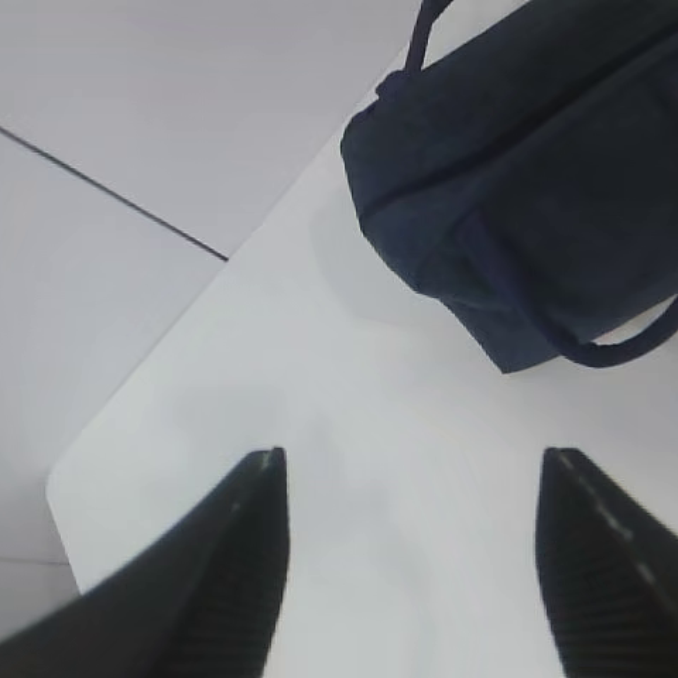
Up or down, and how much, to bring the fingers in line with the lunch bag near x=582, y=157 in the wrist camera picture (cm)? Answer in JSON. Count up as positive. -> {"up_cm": 2.5}
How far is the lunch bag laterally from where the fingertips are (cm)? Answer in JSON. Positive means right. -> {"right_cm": 8.2}
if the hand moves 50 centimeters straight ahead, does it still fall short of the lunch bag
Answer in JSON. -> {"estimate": false}
